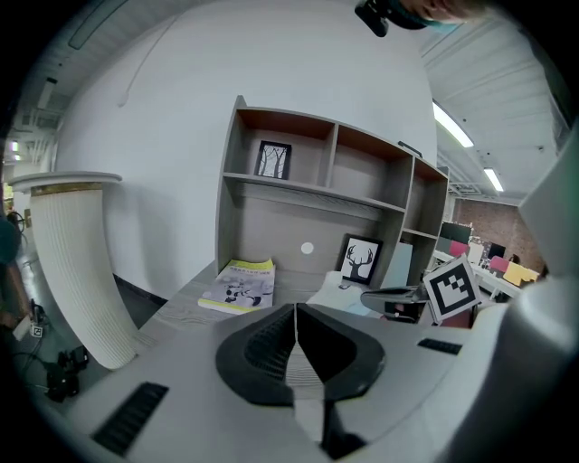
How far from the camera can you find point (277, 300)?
37.5 cm

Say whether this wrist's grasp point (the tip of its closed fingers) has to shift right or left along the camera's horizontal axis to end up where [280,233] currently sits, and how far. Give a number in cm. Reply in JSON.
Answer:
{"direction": "left", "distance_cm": 5.4}

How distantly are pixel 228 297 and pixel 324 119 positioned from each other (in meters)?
0.567

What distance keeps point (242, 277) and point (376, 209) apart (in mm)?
578

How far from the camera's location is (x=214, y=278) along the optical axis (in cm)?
40.2

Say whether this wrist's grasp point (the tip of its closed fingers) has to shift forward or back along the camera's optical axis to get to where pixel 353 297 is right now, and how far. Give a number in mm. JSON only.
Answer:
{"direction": "forward", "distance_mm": 133}

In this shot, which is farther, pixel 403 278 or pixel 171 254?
pixel 171 254

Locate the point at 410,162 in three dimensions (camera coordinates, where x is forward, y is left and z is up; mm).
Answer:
(367, -427, 258)

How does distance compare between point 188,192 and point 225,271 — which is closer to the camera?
point 225,271

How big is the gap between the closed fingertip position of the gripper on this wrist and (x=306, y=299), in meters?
0.329

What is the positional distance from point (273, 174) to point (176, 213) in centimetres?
46.0

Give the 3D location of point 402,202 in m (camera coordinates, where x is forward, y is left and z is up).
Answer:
(0.412, -0.401, 0.116)

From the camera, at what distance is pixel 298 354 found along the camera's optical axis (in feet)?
0.748

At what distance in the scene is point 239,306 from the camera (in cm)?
30.3

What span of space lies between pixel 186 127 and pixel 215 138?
0.175m

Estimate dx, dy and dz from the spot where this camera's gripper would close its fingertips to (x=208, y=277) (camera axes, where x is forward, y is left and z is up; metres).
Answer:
(0.289, 0.282, -0.090)

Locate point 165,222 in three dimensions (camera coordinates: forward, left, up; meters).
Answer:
(0.500, 0.589, 0.055)

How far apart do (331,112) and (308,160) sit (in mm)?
235

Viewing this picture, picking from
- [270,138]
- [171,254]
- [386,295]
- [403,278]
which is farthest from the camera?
[171,254]

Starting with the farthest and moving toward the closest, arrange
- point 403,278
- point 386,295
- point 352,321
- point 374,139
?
point 403,278, point 374,139, point 386,295, point 352,321

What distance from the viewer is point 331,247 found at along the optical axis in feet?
1.822

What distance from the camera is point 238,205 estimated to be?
500 mm

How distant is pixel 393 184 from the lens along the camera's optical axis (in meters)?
0.462

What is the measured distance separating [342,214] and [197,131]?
697mm

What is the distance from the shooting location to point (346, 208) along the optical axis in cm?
51.0

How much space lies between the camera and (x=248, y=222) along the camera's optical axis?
518 mm

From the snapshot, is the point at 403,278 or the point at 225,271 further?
the point at 403,278
